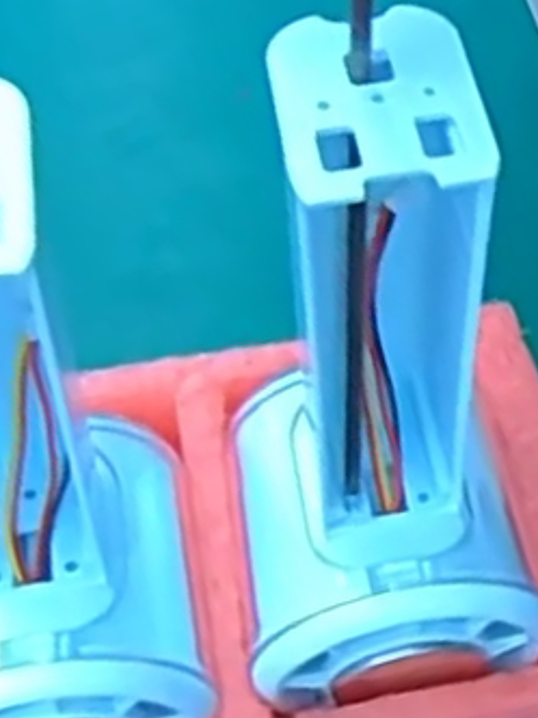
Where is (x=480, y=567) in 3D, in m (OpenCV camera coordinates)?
(0.037, 0.037, 0.232)

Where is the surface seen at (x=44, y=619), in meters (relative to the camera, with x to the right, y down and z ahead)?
(-0.038, 0.044, 0.227)

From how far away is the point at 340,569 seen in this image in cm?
23.2

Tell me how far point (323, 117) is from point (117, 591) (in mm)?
105

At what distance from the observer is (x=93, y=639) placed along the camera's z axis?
22.7 centimetres

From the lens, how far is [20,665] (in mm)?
223

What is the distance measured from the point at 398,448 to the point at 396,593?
0.092 ft

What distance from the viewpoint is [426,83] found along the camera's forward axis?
0.537ft

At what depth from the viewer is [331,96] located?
0.16 m

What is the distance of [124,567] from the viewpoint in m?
0.24

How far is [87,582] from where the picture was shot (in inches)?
9.07

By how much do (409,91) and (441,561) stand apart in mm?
97

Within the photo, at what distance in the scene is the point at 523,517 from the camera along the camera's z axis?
0.862 ft

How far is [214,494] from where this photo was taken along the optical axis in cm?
27.0

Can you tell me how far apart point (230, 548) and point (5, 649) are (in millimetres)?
53

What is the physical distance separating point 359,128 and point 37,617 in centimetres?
11.0

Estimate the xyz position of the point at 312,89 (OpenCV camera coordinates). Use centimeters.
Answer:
(0.6, -3.4, 16.5)
